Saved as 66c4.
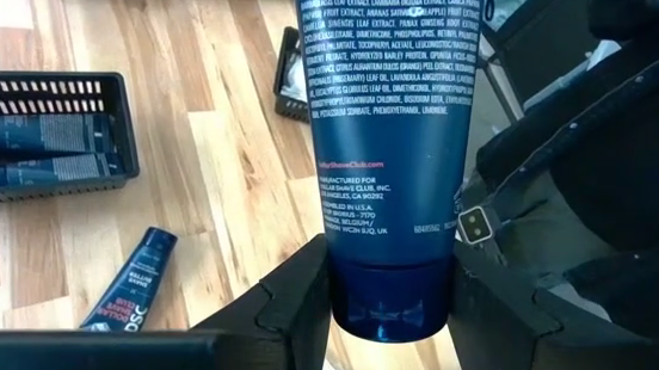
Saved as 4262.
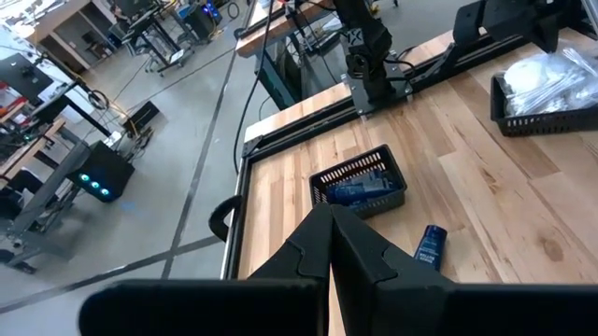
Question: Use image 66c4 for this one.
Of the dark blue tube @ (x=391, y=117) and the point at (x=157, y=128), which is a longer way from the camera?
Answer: the point at (x=157, y=128)

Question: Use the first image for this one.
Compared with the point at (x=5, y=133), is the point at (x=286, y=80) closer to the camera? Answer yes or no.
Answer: no

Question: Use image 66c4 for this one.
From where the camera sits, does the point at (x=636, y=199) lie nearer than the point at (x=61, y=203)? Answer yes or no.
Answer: no

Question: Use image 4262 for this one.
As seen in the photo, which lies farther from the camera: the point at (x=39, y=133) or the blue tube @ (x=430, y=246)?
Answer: the point at (x=39, y=133)

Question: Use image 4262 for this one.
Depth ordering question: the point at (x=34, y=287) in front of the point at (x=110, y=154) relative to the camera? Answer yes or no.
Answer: yes

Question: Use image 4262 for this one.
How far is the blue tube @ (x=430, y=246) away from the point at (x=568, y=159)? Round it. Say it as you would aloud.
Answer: twenty-three centimetres

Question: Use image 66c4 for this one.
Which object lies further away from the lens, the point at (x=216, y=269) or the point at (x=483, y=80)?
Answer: the point at (x=483, y=80)

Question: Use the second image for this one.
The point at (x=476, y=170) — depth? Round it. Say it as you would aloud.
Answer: forty-eight centimetres

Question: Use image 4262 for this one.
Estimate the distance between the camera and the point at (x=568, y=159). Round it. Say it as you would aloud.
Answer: forty-two centimetres

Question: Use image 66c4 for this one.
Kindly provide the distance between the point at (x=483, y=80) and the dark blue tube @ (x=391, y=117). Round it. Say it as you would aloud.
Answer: two hundred forty-one centimetres

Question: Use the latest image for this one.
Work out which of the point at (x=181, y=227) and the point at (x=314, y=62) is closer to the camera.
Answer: the point at (x=181, y=227)

